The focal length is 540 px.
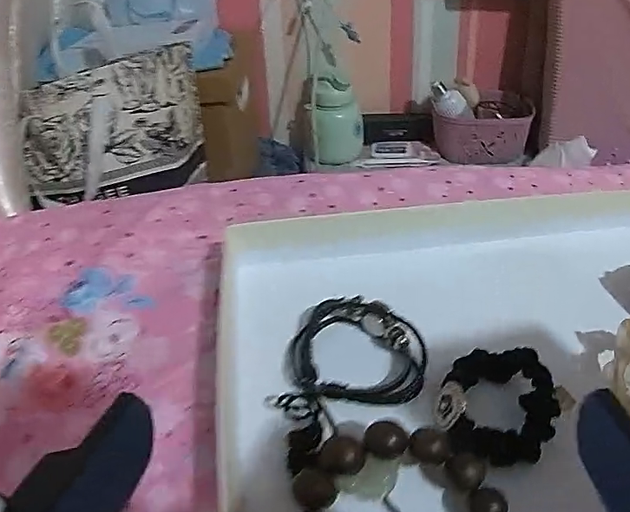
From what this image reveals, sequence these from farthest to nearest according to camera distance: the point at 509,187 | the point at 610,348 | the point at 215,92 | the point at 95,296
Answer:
1. the point at 215,92
2. the point at 509,187
3. the point at 95,296
4. the point at 610,348

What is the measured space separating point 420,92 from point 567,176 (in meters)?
0.701

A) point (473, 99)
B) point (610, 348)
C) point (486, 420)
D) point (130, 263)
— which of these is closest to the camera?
point (486, 420)

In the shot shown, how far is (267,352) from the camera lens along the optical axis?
296 mm

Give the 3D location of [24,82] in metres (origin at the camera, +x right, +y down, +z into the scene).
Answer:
(-0.362, -0.211, 0.569)

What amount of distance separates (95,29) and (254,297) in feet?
2.350

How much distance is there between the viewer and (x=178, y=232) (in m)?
0.375

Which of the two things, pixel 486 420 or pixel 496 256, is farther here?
pixel 496 256

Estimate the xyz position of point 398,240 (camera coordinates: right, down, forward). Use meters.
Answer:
(0.055, -0.010, 0.348)

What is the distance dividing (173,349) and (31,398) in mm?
90

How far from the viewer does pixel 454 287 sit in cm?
32.6

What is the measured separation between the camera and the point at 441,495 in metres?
0.224

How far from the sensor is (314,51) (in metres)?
0.981

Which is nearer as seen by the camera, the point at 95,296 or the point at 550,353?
the point at 550,353

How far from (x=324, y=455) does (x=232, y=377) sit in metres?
0.071

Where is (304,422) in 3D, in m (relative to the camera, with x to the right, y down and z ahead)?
(-0.006, 0.083, 0.260)

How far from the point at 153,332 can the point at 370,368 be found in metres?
0.130

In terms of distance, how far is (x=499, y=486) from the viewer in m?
0.224

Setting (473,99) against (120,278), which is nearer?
(120,278)

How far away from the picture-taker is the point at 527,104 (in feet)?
3.245

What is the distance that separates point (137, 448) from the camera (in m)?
0.105

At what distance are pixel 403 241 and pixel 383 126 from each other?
0.758 meters

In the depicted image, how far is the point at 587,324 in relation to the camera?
29.5cm
